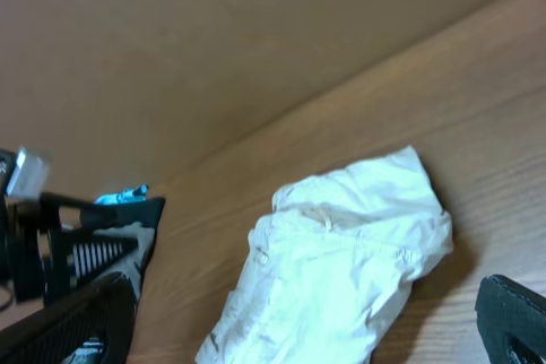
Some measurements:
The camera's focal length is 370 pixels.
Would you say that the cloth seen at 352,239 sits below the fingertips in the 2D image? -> no
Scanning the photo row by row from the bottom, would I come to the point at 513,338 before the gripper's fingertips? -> yes
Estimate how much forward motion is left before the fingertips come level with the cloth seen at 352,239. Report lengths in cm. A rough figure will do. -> 24
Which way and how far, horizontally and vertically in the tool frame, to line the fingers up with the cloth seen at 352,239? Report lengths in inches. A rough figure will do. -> right 2; down 6
